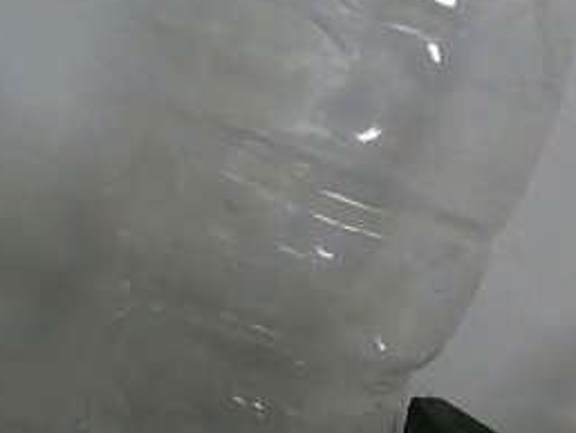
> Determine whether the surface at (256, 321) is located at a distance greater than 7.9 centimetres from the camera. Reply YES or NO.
YES
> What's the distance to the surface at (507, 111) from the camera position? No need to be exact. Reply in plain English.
The surface at (507, 111) sits 19 centimetres from the camera.
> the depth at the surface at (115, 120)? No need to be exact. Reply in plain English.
The surface at (115, 120) sits 18 centimetres from the camera.
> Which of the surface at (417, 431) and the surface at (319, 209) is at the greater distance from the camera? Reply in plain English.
Between the surface at (319, 209) and the surface at (417, 431), the one that lies farther from the camera is the surface at (319, 209).
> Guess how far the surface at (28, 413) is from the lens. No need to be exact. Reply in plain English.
The photo places the surface at (28, 413) at a depth of 19 centimetres.
